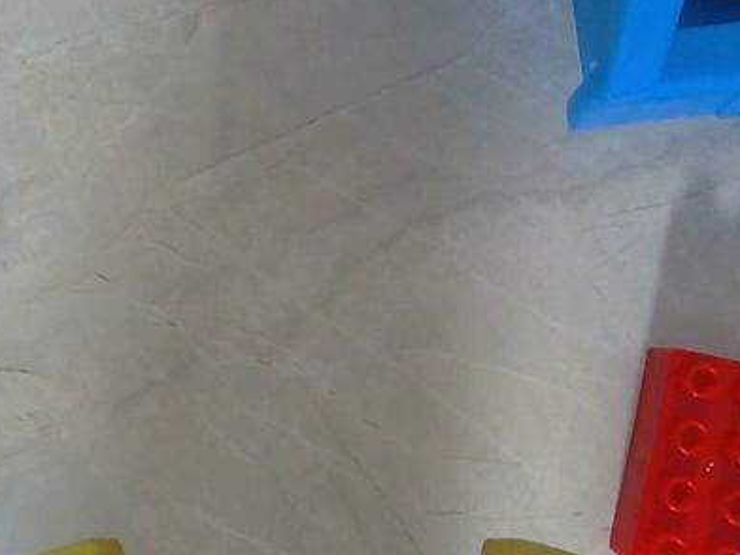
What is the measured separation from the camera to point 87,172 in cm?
24.0

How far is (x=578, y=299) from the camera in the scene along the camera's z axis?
23.8cm

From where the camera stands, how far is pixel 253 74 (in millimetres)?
243

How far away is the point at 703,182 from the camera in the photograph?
24.1 centimetres

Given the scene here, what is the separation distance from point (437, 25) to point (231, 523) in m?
0.173

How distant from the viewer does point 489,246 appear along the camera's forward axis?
23.9 centimetres

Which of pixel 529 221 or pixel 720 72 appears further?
pixel 529 221

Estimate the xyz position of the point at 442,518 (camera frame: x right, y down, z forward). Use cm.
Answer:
(2.2, 7.5, 23.2)

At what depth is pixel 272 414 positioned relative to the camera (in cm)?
23.4

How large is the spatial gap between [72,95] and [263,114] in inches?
2.57

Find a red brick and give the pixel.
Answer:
(697, 465)

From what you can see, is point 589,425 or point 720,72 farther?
point 589,425

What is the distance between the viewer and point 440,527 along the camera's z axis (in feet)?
0.759

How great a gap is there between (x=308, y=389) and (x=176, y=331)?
47 mm

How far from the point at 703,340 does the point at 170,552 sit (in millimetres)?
179

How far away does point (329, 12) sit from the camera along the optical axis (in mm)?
245

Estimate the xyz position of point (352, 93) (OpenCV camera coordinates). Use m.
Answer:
(-0.006, -0.060, 0.243)

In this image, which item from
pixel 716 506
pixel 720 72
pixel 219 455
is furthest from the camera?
pixel 219 455
